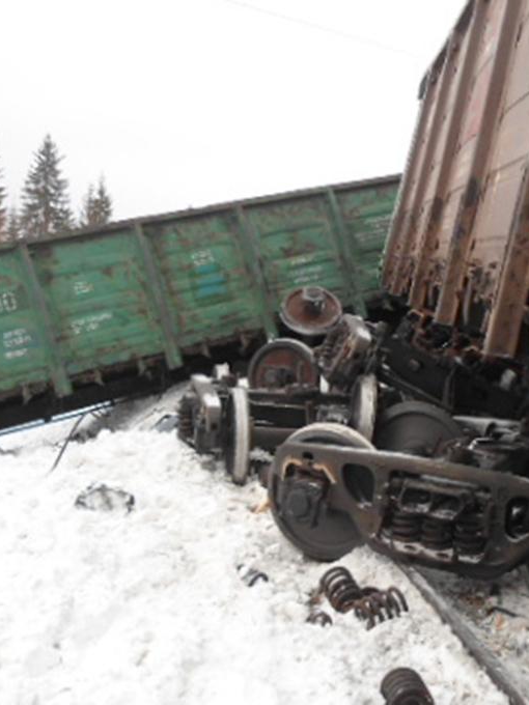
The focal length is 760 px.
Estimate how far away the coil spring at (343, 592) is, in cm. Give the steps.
Endpoints: (324, 572), (354, 604)
Physical span ≈ 25.1 cm
Span in pixels = √((354 − 324)² + (604 − 572)²) = 44 px
Distance = focal length × physical span ÷ span in pixels = 760 × 25.1 ÷ 44 = 433.5 cm
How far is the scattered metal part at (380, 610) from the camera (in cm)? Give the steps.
Endpoints: (354, 614), (403, 593)
Physical span ≈ 29.2 cm
Span in pixels = √((403 − 354)² + (614 − 593)²) = 53 px
Distance = focal length × physical span ÷ span in pixels = 760 × 29.2 ÷ 53 = 418.7 cm
